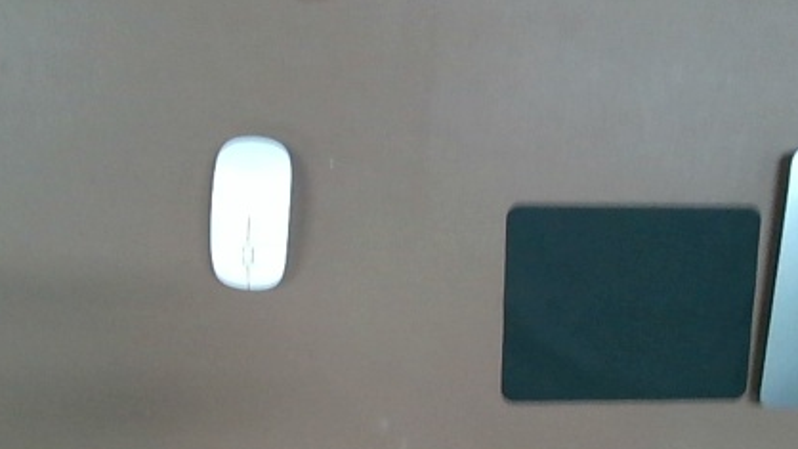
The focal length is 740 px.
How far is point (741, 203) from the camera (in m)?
0.589
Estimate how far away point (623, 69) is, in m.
0.564
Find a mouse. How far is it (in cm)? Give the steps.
Location: (252, 172)
Endpoints: (246, 289), (253, 137)
Size in the image = √((253 − 246)² + (289 − 137)²) = 152 px
Actual size ≈ 11.7 cm
Depth = focal length × actual size / size in the image = 740 × 11.7 / 152 = 57.0 cm
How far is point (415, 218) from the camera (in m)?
0.578
